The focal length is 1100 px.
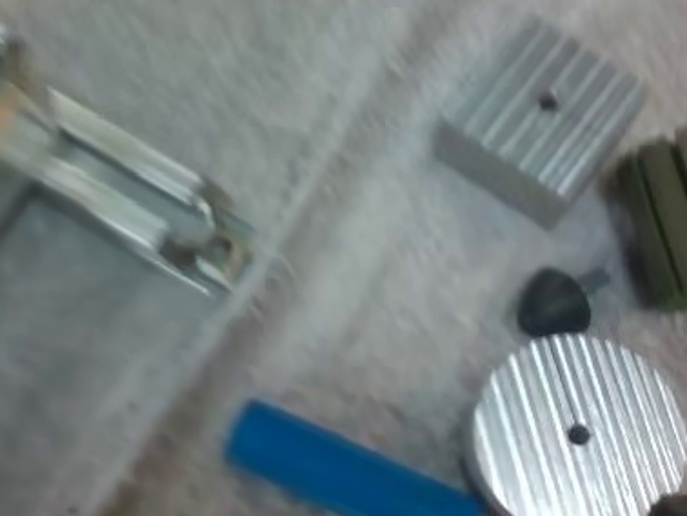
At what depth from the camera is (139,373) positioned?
0.285m

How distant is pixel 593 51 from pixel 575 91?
12mm

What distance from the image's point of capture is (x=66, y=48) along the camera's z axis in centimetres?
31.3

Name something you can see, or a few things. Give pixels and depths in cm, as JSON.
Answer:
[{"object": "small black knob", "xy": [557, 302], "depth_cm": 28.2}, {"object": "round silver disc", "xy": [578, 436], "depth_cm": 25.6}, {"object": "blue cylinder", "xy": [353, 482], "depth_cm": 26.5}]

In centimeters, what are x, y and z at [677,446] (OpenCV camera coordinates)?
(7.5, 4.3, 25.5)

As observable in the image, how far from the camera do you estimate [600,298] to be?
11.48 inches

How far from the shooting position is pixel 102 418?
28.2cm

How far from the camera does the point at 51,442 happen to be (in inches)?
11.01

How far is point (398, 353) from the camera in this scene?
0.288m

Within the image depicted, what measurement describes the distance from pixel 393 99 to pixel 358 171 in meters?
0.024

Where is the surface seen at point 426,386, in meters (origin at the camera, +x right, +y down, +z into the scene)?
(0.021, 0.033, 0.285)

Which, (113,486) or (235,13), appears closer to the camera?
(113,486)

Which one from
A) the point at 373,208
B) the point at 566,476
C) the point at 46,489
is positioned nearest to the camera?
the point at 566,476

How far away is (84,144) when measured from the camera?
11.15 inches

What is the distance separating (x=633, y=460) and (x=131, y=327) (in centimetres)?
12.9

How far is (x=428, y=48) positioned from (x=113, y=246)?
0.342 ft

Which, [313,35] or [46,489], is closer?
[46,489]

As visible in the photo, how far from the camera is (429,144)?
1.003 feet
